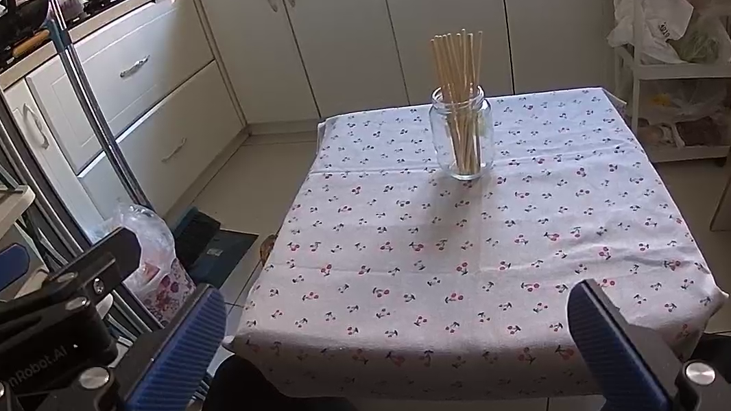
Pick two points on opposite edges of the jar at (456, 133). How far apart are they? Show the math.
Real span ≈ 8.4 cm
Edge pixels: (432, 136), (493, 131)
Span in pixels = √((493 − 432)² + (136 − 131)²) = 61 px
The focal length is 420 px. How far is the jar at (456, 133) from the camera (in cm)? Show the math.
Distance from the camera = focal length × real span ÷ span in pixels = 420 × 8.4 ÷ 61 = 57.8 cm
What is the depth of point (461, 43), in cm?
52.3
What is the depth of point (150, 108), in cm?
124.4
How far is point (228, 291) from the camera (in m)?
1.078
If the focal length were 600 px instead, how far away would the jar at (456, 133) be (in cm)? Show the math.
Distance from the camera = focal length × real span ÷ span in pixels = 600 × 8.4 ÷ 61 = 82.6 cm
